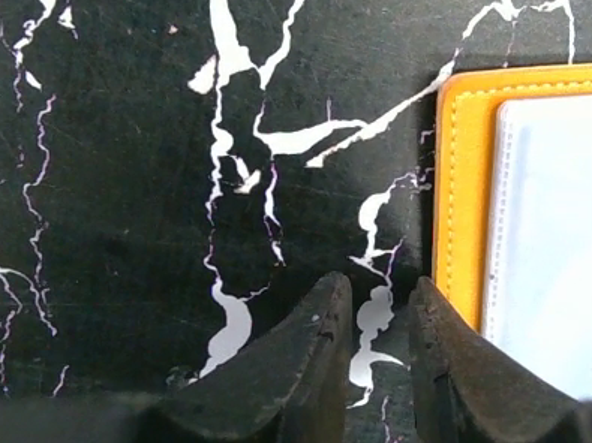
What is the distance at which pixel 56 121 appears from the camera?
0.439 ft

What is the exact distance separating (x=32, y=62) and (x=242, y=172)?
44 millimetres

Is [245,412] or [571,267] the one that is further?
[571,267]

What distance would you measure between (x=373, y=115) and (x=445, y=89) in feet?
0.052

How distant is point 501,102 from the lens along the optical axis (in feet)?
0.429

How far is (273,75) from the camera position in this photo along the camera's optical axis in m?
0.131

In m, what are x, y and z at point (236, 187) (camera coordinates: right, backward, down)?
(-0.012, -0.140, -0.007)

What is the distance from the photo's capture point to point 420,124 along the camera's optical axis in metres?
0.135

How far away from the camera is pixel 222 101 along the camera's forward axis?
13.3cm

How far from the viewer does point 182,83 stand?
0.430 ft

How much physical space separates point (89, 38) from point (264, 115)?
3.5 centimetres

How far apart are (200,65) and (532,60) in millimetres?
68

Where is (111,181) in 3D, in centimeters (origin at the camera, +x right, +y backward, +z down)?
(-3.7, -13.9, -0.8)

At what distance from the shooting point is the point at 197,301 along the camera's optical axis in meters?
0.151

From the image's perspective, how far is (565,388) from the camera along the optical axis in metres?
0.159

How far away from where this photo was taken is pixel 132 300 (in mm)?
150

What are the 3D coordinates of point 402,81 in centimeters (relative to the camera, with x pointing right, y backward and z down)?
(2.2, -13.1, -2.9)

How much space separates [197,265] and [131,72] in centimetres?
4.3

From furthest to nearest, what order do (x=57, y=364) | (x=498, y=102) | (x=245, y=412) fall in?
1. (x=57, y=364)
2. (x=498, y=102)
3. (x=245, y=412)

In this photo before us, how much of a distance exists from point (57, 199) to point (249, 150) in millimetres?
40

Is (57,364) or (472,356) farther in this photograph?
(57,364)

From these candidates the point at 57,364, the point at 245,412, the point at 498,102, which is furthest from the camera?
the point at 57,364
